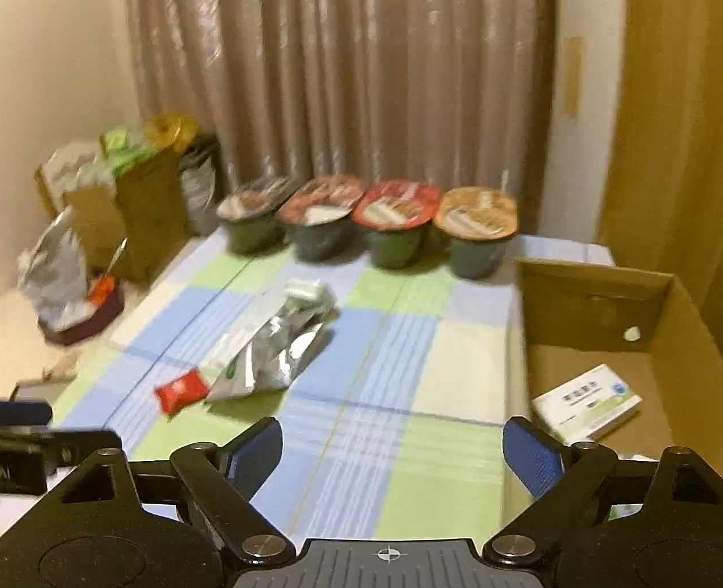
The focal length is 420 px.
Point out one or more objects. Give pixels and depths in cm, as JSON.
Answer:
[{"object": "cardboard box", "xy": [697, 326], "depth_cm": 35.2}]

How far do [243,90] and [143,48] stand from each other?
61.9 cm

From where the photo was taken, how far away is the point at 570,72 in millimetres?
897

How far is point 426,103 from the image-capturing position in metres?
1.480

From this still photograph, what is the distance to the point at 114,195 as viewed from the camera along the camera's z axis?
1128 millimetres

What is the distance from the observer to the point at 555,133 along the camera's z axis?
1221 mm

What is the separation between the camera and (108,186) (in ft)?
3.664

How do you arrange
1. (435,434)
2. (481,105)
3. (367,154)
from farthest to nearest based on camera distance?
(367,154)
(481,105)
(435,434)

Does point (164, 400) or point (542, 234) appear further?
point (542, 234)

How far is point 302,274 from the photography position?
706mm

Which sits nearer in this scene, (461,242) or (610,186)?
(461,242)

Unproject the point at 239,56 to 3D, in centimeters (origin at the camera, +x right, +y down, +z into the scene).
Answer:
(-51.5, -98.6, 152.9)

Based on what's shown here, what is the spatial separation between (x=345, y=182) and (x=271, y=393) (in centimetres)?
45.3

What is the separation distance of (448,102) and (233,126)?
0.894 m

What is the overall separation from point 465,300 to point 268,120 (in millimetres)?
1320

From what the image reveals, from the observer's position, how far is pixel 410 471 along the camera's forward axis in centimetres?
39.4

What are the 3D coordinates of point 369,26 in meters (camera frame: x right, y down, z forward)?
(0.013, -0.966, 1.326)

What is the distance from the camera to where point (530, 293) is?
0.484 metres
